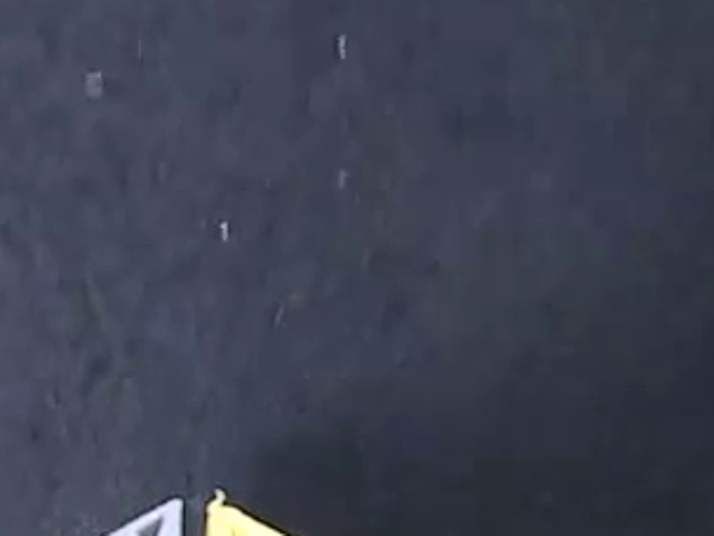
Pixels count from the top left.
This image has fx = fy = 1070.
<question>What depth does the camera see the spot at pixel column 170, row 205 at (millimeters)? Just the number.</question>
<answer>135</answer>
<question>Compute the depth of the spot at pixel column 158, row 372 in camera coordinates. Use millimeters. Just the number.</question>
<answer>134</answer>
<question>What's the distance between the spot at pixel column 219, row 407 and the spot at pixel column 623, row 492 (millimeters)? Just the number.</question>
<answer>53</answer>
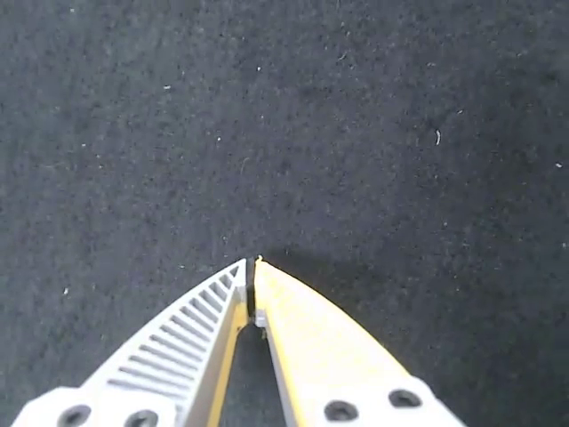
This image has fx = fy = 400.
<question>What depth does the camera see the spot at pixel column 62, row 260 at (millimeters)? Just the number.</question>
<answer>132</answer>
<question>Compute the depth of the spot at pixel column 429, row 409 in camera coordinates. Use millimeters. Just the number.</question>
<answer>70</answer>
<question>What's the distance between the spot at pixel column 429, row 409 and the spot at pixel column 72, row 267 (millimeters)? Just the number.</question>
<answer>112</answer>
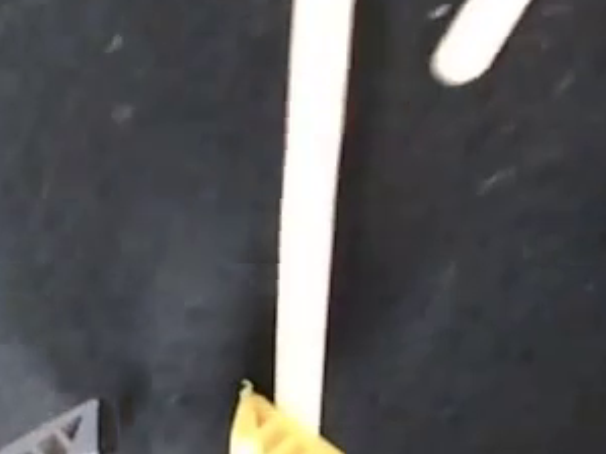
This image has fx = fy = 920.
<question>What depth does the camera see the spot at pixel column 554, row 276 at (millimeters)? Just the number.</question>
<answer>127</answer>
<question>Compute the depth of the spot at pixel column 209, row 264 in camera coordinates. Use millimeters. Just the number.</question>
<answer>120</answer>
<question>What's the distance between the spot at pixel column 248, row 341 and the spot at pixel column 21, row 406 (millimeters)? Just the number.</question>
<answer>33</answer>
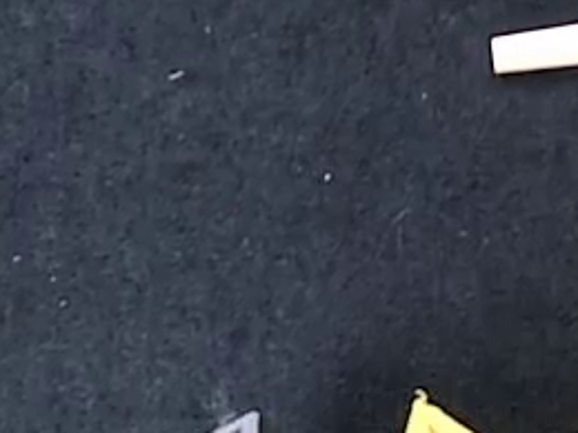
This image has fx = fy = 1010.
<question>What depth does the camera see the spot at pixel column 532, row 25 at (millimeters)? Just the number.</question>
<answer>130</answer>
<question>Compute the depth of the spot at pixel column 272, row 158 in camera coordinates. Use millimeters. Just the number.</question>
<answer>135</answer>
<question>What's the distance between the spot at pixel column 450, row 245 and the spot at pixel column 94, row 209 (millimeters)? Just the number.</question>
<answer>49</answer>
